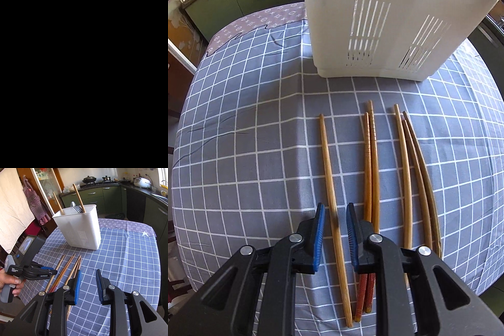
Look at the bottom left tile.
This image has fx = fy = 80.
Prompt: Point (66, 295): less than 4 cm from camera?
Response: No.

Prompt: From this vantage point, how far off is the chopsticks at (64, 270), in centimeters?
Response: Around 28.4 cm.

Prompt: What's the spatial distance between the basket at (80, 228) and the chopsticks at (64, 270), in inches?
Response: I'd say 6.3 in.

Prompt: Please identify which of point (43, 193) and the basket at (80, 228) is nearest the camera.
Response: That would be the basket at (80, 228).

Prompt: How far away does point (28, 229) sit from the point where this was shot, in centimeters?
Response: It's roughly 103.6 cm from the lens.

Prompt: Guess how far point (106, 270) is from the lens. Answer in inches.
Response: About 9.5 in.

